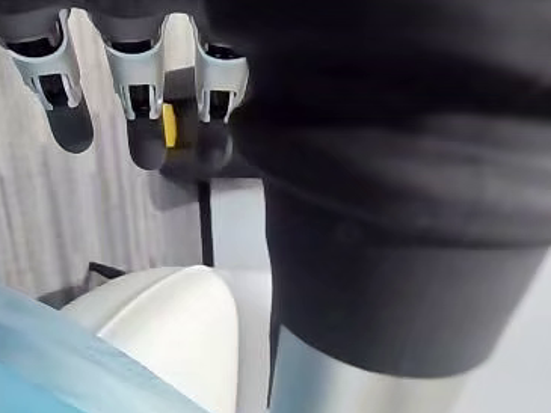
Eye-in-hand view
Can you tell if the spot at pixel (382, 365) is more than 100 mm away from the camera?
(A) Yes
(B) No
B
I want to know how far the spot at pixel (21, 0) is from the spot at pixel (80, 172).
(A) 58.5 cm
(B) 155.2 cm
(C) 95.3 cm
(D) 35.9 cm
C
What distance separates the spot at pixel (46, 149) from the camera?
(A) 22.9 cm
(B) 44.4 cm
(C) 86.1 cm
C
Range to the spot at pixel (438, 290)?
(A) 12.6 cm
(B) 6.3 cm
B
